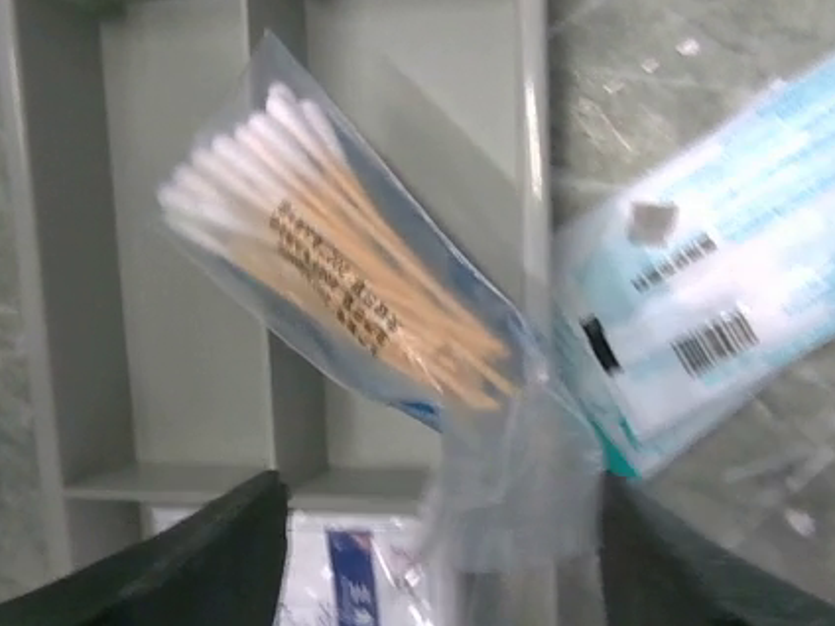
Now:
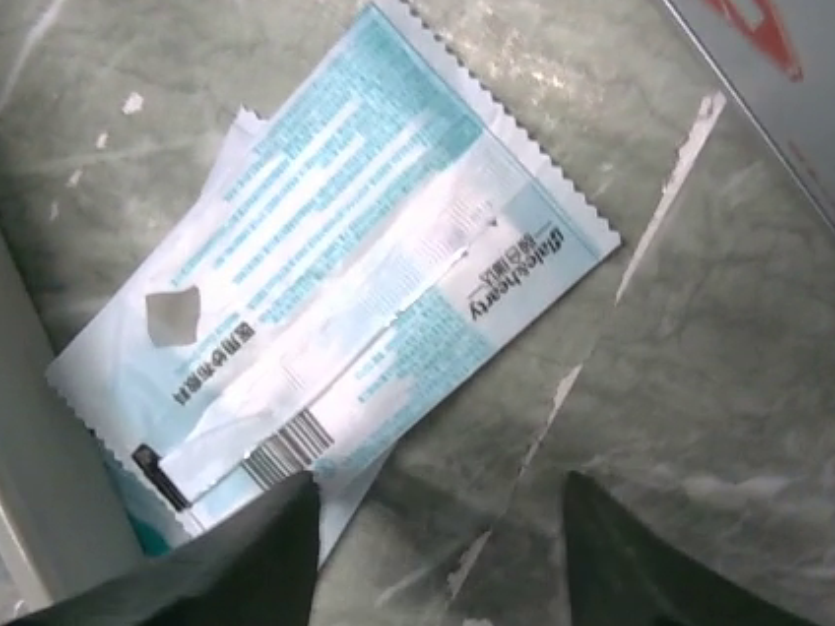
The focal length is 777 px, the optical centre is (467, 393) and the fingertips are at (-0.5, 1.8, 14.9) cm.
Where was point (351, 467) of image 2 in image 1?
[761, 366]
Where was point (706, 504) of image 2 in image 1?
out of view
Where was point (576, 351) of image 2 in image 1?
out of view
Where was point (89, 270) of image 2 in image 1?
[595, 159]
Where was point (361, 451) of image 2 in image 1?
[776, 355]
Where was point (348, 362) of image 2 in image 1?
[787, 283]
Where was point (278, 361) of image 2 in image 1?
[730, 272]
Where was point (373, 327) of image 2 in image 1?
[816, 260]
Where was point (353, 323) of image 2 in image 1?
[800, 254]
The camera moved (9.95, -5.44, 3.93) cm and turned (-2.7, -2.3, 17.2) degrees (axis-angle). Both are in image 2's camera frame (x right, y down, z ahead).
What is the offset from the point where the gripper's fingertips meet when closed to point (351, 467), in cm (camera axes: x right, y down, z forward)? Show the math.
In image 1: (761, 366)
Lens distortion: small
Corrected for the turn = (761, 366) rotated by (2.7, 2.3, -17.2) degrees = (771, 237)
Parallax in x = 771 - 351 = 420 px
Pixels from centre = 771 - 467 = 304 px
Depth = (focal length · move right - pixels from centre · move ahead) / parallax = (777 · 9.95 - 304 · 3.93) / 420 = (7731.15 - 1194.72) / 420 = 6536.43 / 420 = 15.6 cm
Right of the camera = (x - centre x) · depth / focal length = (351 - 467) · 15.6 / 777 = -2.3 cm
Down from the camera = (y - centre y) · depth / focal length = (467 - 393) · 15.6 / 777 = 1.5 cm
Offset = (right, down, depth) - fingertips = (-2.3, 1.5, 15.6) - (-0.5, 1.8, 14.9) = (-1.8, -0.3, 0.7) cm
If I closed now, would that point be between the fingertips? maybe
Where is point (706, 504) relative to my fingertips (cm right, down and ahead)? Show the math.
In image 1: out of view, so can't triangulate
Depth by eye ≈ 14.8 cm
Right of the camera = (x - centre x) · depth / focal length = (706 - 467) · 14.8 / 777 = 4.6 cm
Down from the camera = (y - centre y) · depth / focal length = (504 - 393) · 14.8 / 777 = 2.1 cm
Offset = (right, down, depth) - fingertips = (4.6, 2.1, 14.8) - (-0.5, 1.8, 14.9) = (5.1, 0.3, -0.1) cm
If I closed now, would that point be between the fingertips? no
